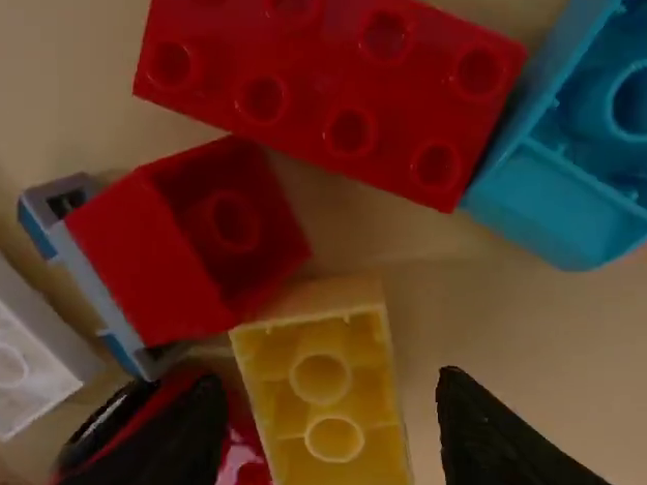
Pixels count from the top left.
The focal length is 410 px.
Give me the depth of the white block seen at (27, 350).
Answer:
Roughly 10.3 centimetres
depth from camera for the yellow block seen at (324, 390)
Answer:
Roughly 8.6 centimetres
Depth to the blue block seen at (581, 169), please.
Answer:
Roughly 7.8 centimetres
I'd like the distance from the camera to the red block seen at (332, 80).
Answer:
Roughly 7.3 centimetres
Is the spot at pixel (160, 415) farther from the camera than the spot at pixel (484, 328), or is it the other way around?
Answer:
The spot at pixel (484, 328)
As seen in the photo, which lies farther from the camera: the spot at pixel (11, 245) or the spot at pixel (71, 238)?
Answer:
The spot at pixel (11, 245)
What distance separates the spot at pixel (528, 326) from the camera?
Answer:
Roughly 10.8 centimetres
